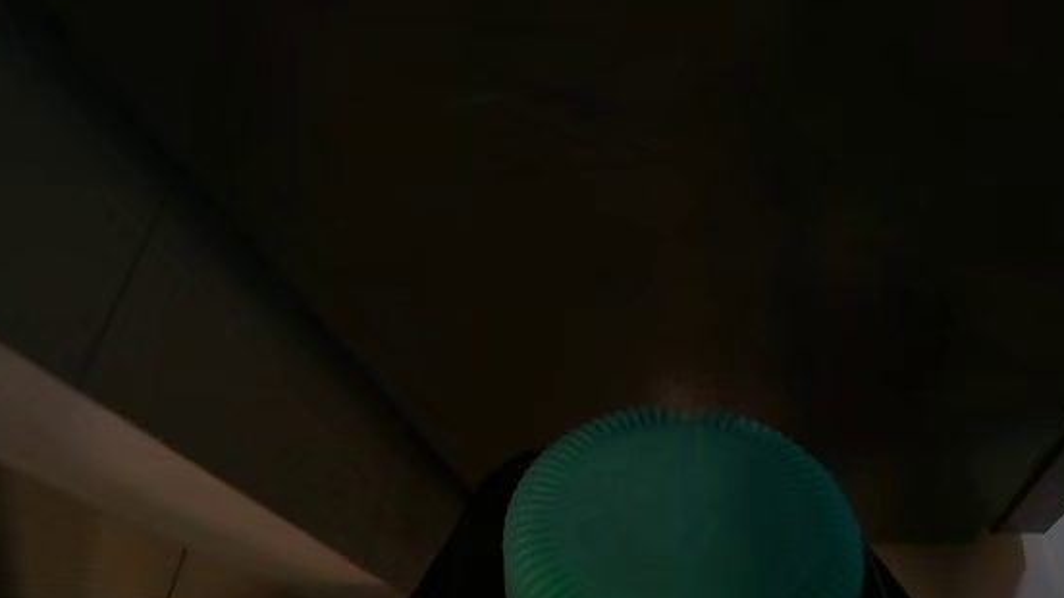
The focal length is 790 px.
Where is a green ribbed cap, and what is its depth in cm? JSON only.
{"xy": [683, 546], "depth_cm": 6.7}
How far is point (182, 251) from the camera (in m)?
0.45
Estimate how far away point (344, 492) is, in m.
0.66
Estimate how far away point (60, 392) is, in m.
0.40
